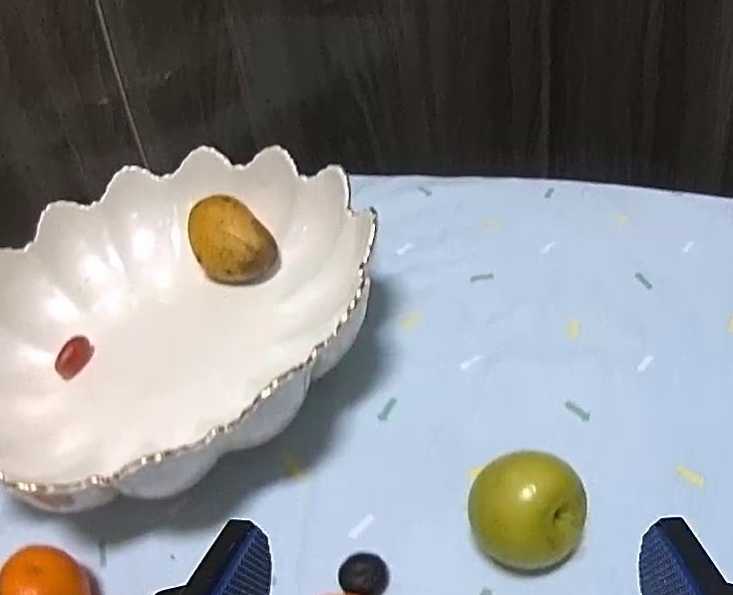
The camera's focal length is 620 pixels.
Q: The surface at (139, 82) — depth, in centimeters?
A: 51.4
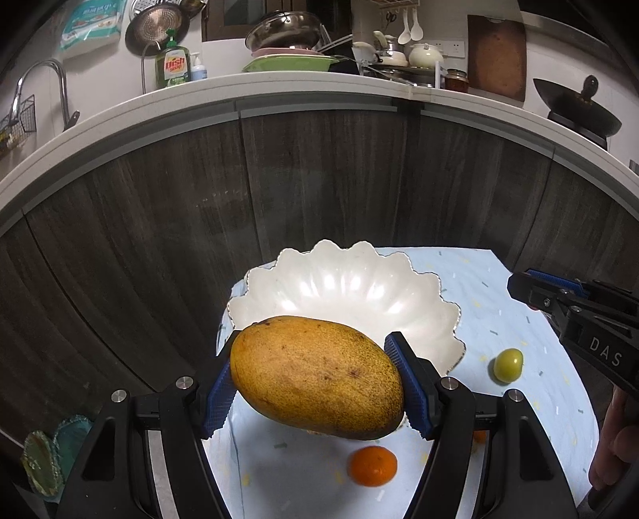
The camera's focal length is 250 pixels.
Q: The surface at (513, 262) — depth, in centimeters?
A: 44.2
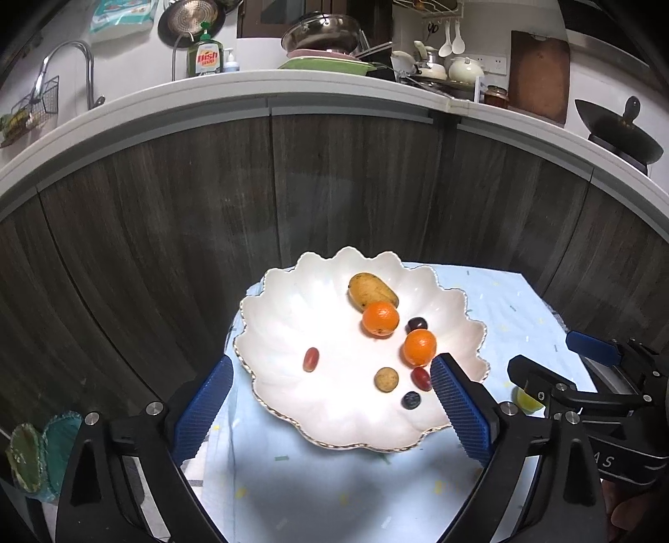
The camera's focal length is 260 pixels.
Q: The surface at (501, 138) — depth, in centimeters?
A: 40.0
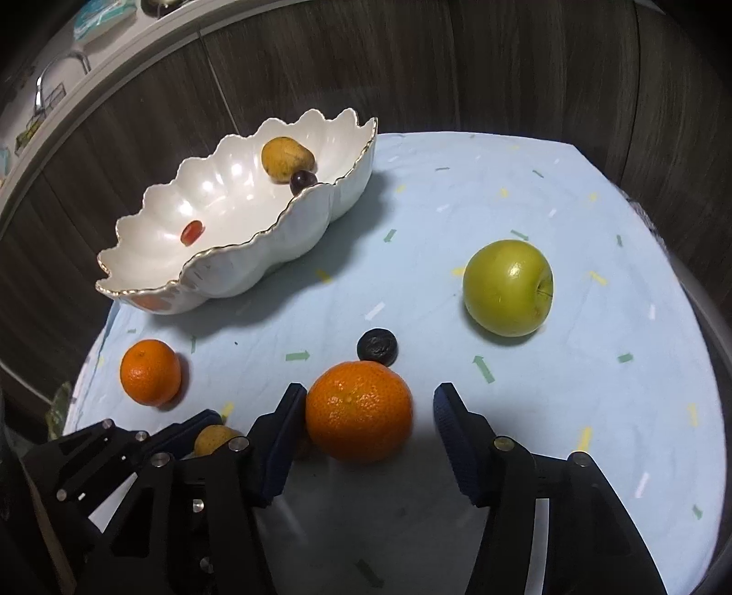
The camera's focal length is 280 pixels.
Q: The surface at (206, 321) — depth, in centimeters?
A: 18.8
